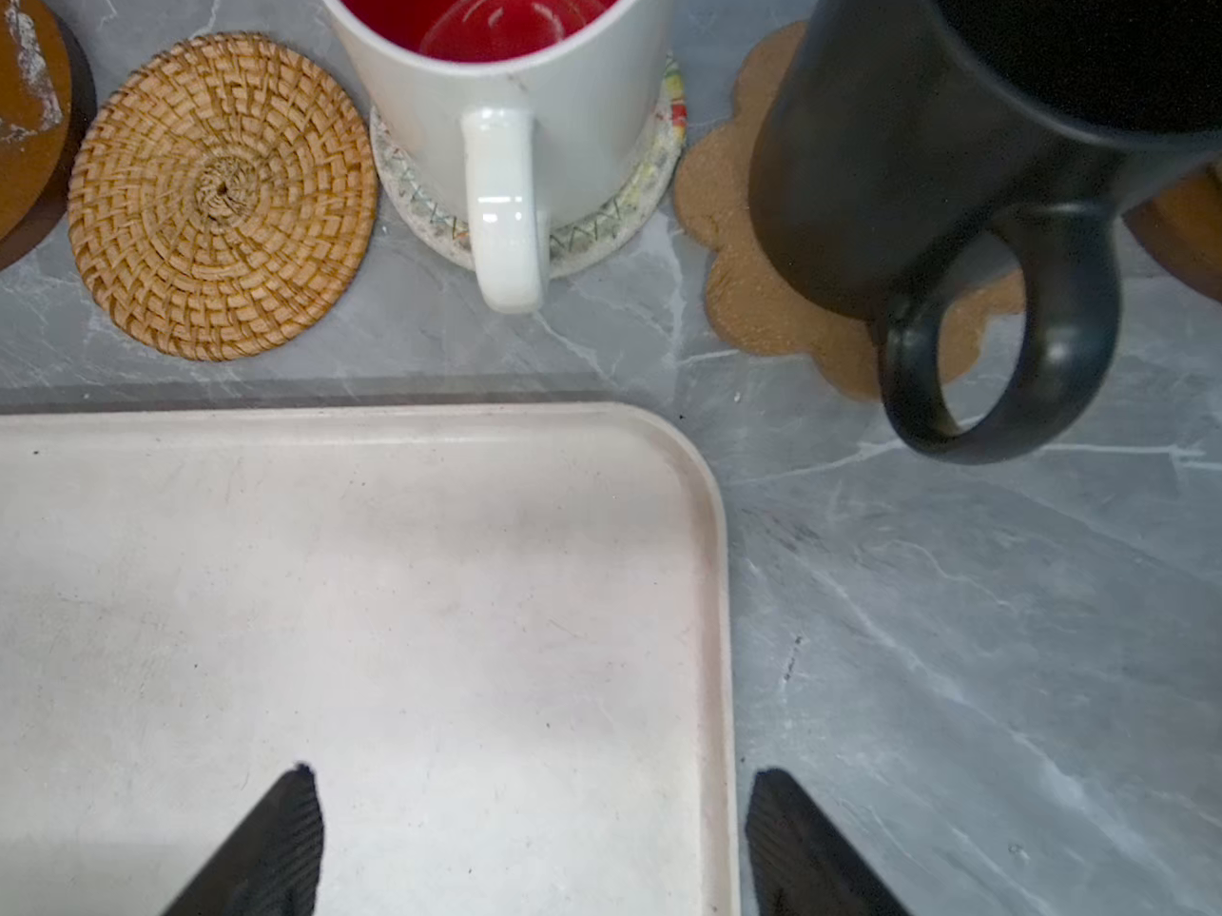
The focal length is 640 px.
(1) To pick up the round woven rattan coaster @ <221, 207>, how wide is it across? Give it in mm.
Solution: 106 mm.
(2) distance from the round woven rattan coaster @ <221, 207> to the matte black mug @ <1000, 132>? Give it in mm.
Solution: 217 mm.
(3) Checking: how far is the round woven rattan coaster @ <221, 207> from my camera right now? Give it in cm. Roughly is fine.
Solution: 22 cm.
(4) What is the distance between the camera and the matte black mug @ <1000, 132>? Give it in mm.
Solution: 107 mm.
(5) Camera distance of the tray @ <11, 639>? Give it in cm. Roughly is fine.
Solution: 21 cm.
